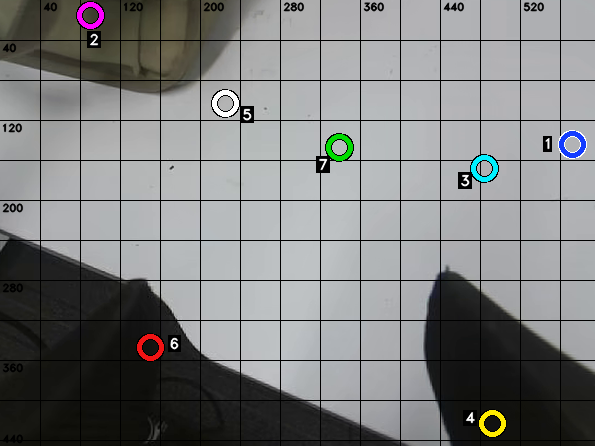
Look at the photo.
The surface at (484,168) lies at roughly 36.2 centimeters from the camera.
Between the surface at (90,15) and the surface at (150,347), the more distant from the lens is the surface at (90,15).
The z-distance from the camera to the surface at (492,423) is 8.9 centimeters.
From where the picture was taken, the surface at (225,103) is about 39.9 centimeters away.
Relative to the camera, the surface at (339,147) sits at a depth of 37.7 centimeters.
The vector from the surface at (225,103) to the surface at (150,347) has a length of 30.9 centimeters.
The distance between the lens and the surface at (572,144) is 36.5 centimeters.
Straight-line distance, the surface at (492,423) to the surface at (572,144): 32.8 centimeters.
